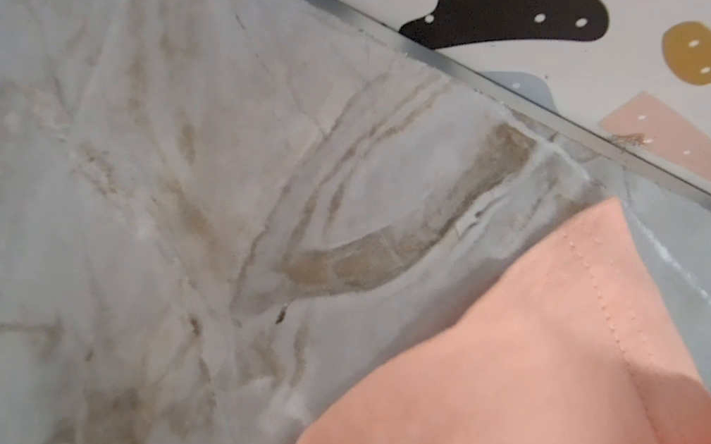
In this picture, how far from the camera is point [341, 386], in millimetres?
Maybe 106 millimetres.
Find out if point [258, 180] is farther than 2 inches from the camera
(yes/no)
yes
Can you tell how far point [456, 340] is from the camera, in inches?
Roughly 4.7 inches.
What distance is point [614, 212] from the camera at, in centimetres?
It's 15.2 centimetres away.
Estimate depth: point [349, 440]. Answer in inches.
The camera is 4.1 inches from point [349, 440].
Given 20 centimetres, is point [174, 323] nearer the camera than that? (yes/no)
yes
